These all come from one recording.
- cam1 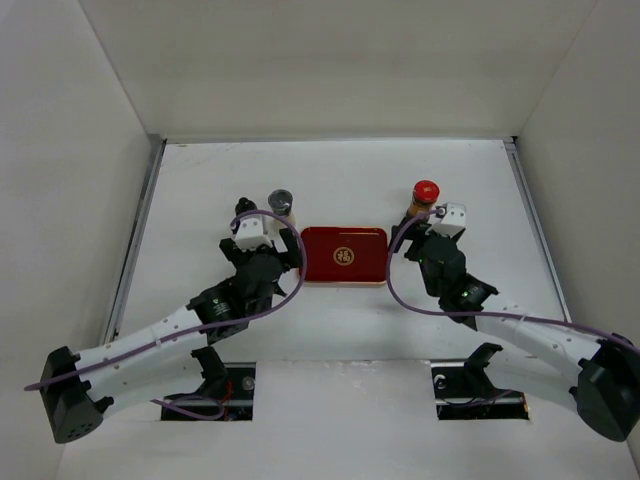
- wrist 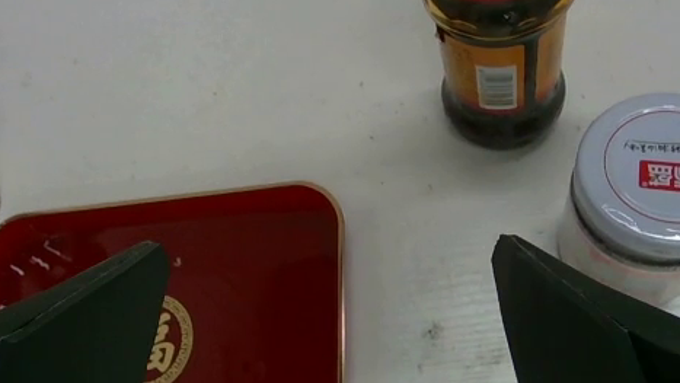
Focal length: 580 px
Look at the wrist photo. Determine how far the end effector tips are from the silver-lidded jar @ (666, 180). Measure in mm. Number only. 128
